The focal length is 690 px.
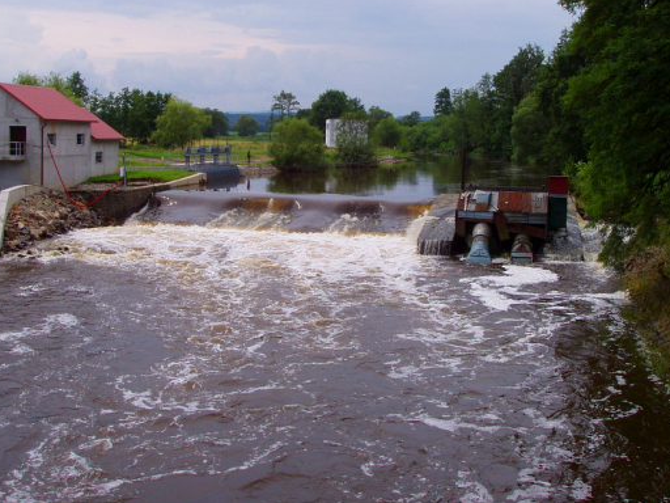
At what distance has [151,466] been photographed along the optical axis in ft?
28.8

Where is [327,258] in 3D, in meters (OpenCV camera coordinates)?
(-0.22, 0.22, 21.00)

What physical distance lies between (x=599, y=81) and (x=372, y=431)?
290 inches

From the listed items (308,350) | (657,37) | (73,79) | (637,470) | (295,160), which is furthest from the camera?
(73,79)

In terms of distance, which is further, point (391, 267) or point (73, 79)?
point (73, 79)

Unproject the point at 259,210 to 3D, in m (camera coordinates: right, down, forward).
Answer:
(-2.98, -1.63, 27.35)

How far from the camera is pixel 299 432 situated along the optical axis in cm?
967

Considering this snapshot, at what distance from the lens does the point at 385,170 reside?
64.5 metres

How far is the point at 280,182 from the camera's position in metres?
48.9

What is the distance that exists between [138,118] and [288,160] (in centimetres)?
1891

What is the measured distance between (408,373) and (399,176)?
45927 mm

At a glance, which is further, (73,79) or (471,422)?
(73,79)

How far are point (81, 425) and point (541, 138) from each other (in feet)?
170

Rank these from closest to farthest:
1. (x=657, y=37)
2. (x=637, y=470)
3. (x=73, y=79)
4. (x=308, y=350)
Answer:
(x=637, y=470)
(x=657, y=37)
(x=308, y=350)
(x=73, y=79)

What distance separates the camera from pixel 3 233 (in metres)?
22.6

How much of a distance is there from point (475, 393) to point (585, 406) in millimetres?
1650

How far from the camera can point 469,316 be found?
49.8 ft

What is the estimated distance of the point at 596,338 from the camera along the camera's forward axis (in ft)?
44.4

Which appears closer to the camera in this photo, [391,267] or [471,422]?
[471,422]

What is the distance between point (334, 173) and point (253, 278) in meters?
41.9

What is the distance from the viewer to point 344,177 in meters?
55.4

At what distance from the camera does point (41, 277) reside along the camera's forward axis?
19031 mm

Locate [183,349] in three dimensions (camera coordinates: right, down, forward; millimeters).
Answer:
(-2855, 1842, 13082)
